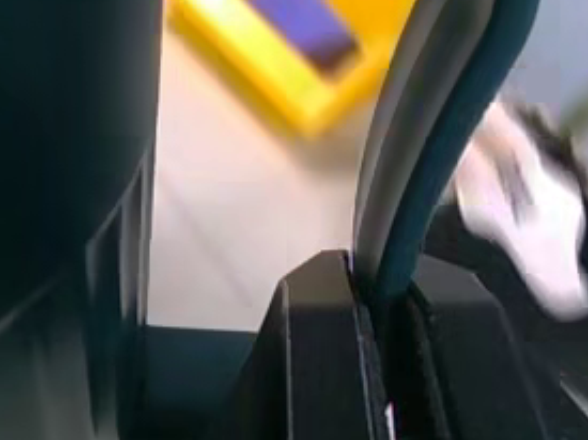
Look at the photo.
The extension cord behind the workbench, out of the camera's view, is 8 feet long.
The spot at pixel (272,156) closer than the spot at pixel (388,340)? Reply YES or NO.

NO

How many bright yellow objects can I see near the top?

Just one

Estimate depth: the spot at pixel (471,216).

About 37.1 cm from the camera.

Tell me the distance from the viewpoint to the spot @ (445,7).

6.7 cm, roughly.

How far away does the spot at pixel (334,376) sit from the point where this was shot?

6.8 cm.

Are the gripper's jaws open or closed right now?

Closed on something

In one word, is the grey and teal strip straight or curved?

Curved

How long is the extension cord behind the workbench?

8 feet

